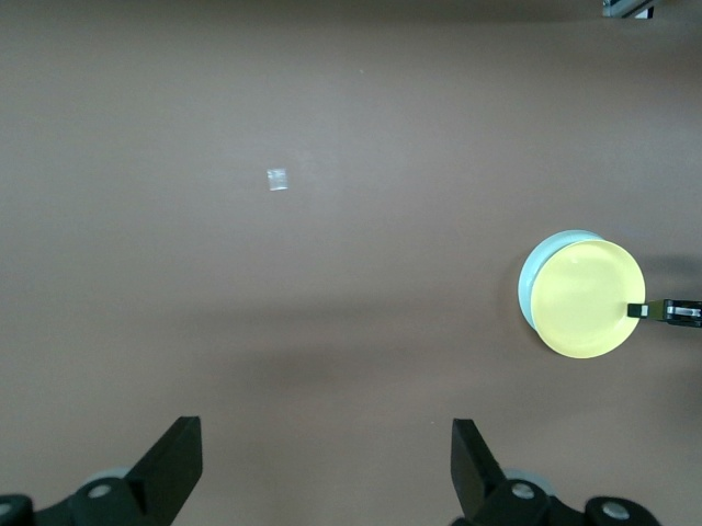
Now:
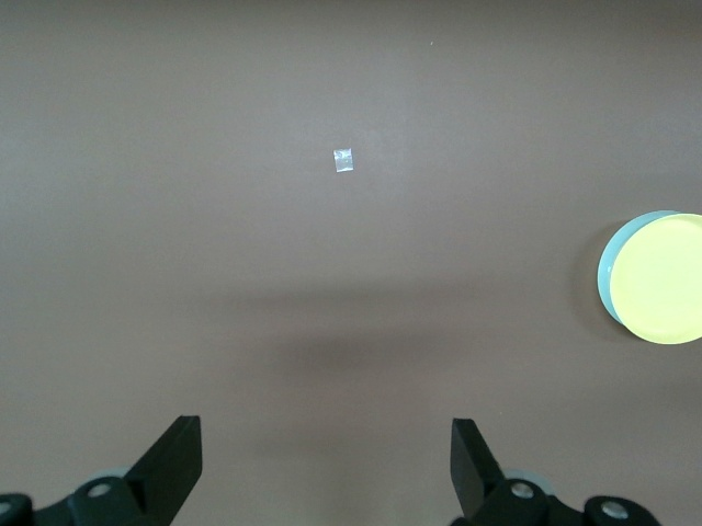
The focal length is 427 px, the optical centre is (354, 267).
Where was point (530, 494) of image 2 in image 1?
on the gripper
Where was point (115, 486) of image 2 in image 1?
on the gripper
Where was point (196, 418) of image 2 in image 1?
on the gripper
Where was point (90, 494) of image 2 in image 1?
on the gripper
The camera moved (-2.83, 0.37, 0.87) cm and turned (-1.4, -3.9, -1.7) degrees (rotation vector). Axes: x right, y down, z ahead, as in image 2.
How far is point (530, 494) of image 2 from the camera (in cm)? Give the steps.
Match in image 1: it moves with the camera, so can't triangulate
Depth: about 10.3 cm
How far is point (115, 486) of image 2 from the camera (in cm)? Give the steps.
Match in image 1: it moves with the camera, so can't triangulate
Depth: about 10.5 cm
